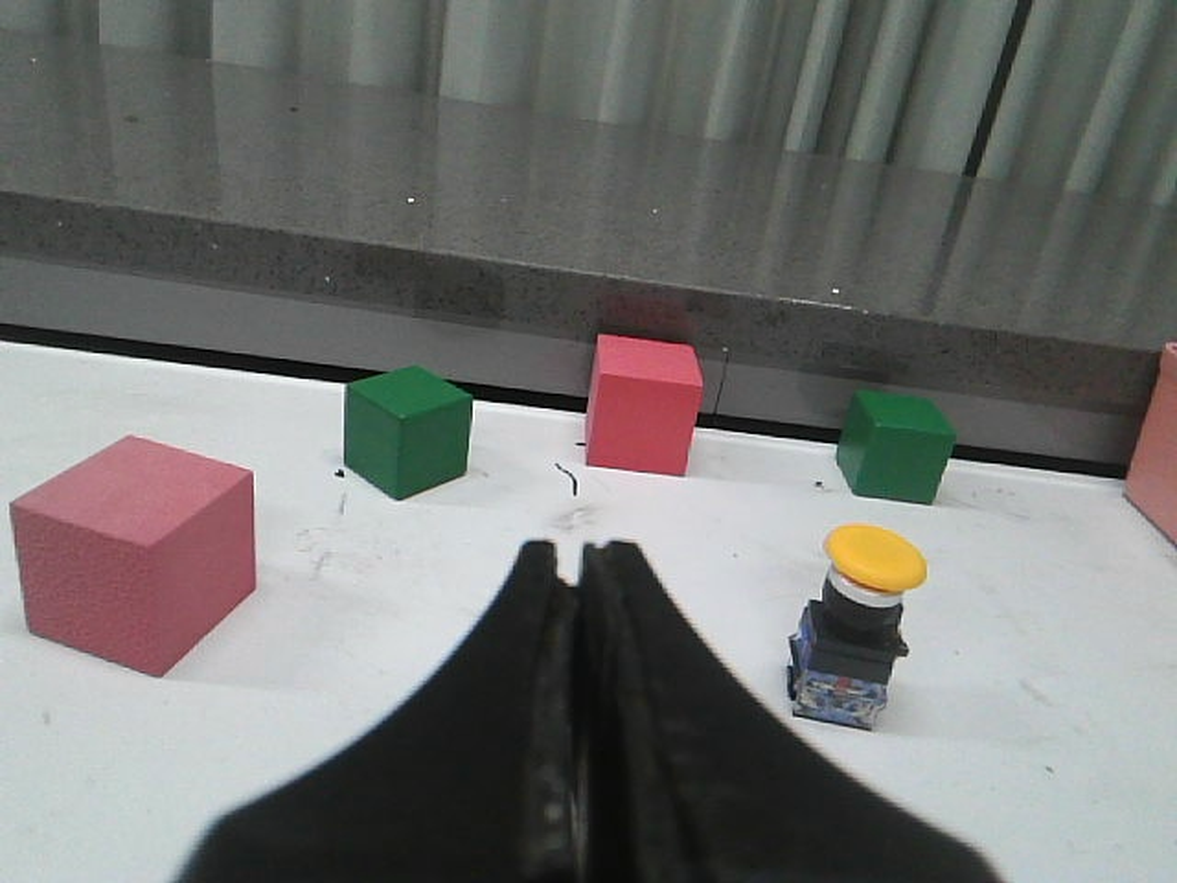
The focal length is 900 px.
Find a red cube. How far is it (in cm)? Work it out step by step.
Location: (133, 541)
Edges: (12, 515), (251, 588)
Size in pixels = √((251 − 12)² + (588 − 515)²) = 250 px
Actual size ≈ 9.3 cm
Depth = focal length × actual size / size in pixels = 900 × 9.3 / 250 = 33.5 cm
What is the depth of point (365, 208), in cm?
60.4
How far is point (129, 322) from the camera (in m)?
0.570
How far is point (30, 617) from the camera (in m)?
0.340
